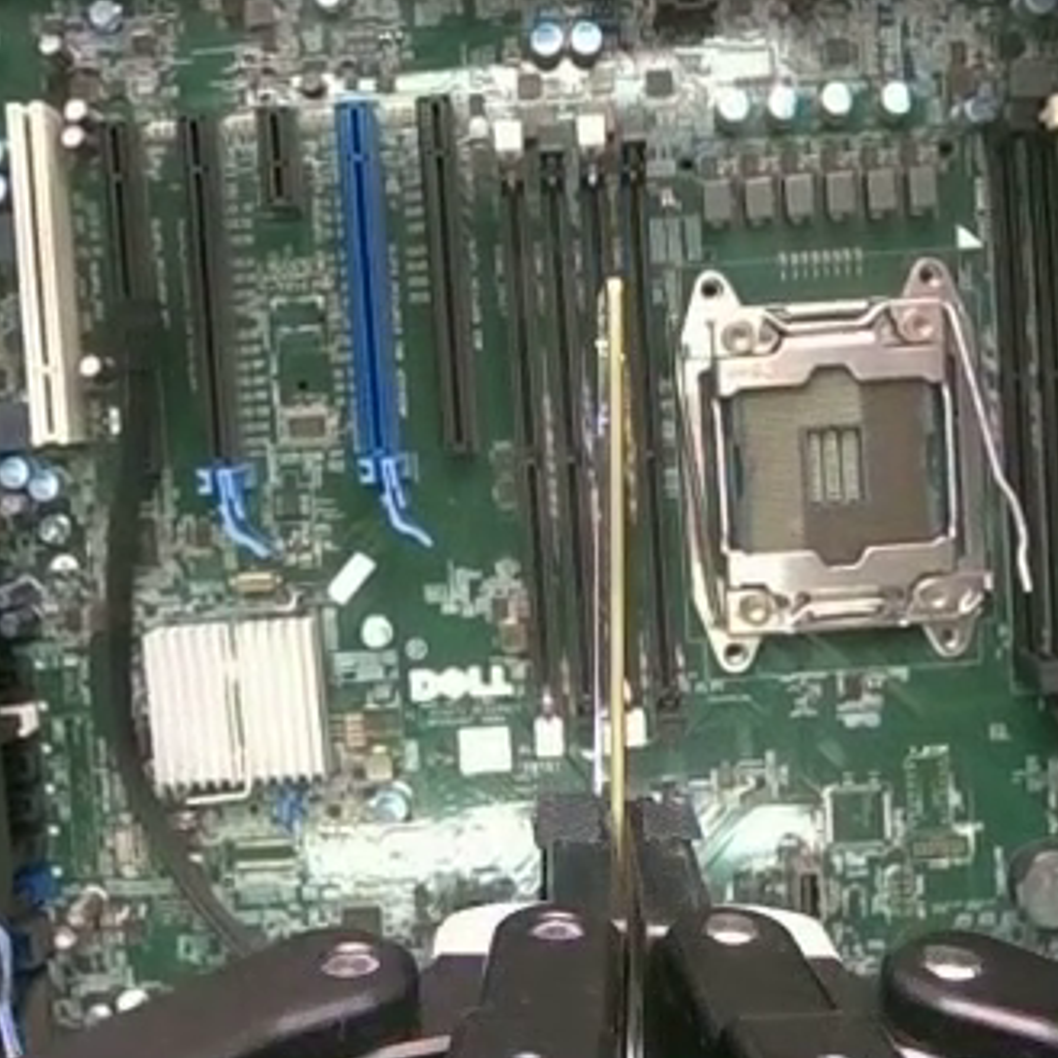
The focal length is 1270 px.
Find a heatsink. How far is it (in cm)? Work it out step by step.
Pixel: (236, 686)
Opposite edges: (145, 712), (321, 697)
Size in pixels = √((321 − 145)² + (712 − 697)²) = 177 px
Real size ≈ 4.6 cm
Depth = focal length × real size ÷ size in pixels = 1270 × 4.6 ÷ 177 = 33.0 cm
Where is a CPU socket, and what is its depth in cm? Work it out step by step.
Pixel: (831, 461)
Opposite edges: (824, 303), (843, 627)
Size in pixels = √((843 − 824)² + (627 − 303)²) = 325 px
Real size ≈ 8.4 cm
Depth = focal length × real size ÷ size in pixels = 1270 × 8.4 ÷ 325 = 32.8 cm
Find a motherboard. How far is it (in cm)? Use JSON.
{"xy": [844, 133], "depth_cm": 32.6}
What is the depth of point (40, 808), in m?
0.33
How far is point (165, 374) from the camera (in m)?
0.33
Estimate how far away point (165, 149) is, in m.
0.33
